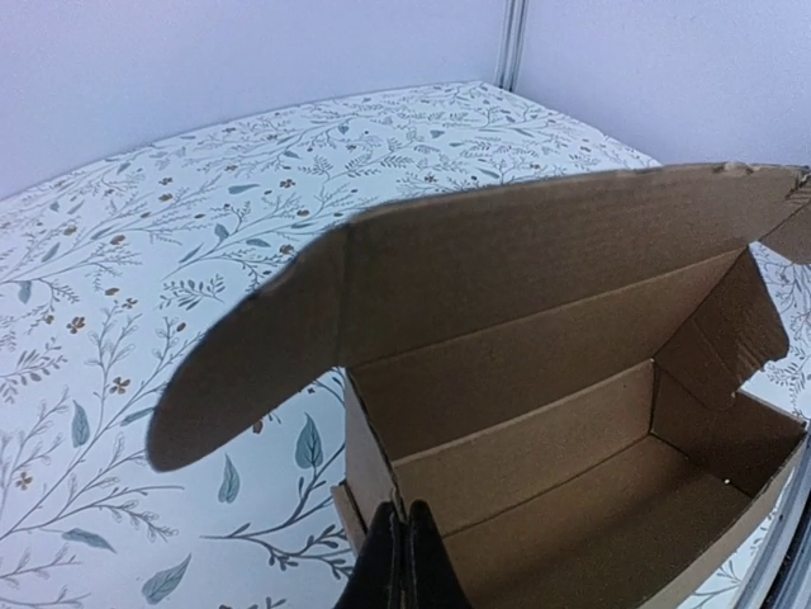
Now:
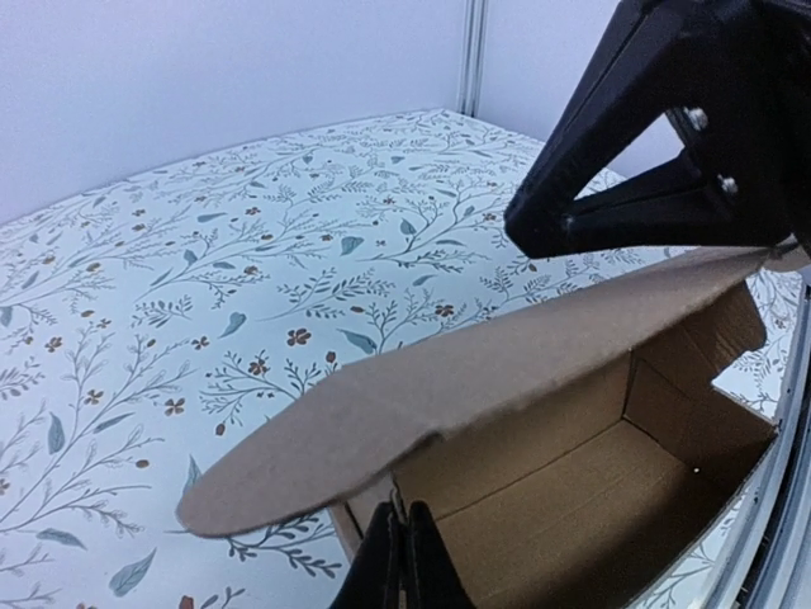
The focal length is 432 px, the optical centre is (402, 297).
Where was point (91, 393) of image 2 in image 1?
[118, 381]
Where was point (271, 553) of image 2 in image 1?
[313, 563]
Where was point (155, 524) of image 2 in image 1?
[189, 528]
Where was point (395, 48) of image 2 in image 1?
[436, 17]
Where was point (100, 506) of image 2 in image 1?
[130, 507]
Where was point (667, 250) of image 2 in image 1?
hidden
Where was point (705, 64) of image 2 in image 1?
moved
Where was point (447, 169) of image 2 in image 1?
[489, 147]
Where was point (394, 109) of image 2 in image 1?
[432, 80]
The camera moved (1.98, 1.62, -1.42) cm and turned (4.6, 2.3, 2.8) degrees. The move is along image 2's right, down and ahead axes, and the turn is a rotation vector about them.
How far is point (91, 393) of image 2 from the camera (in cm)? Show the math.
Same point in image 1: (118, 381)
Lens distortion: too large to triangulate
Depth by eye ≈ 22.6 cm
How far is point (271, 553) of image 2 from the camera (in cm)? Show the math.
Same point in image 1: (313, 563)
Lens distortion: too large to triangulate
Depth by eye ≈ 16.7 cm
